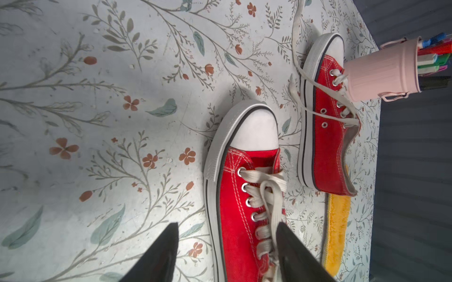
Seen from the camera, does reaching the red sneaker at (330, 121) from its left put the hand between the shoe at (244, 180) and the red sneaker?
Yes.
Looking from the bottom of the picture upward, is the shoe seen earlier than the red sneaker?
Yes.
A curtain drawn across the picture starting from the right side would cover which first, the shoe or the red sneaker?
The red sneaker.
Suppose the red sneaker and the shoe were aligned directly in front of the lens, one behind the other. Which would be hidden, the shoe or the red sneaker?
The red sneaker.
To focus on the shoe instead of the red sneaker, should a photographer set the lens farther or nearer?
Nearer.
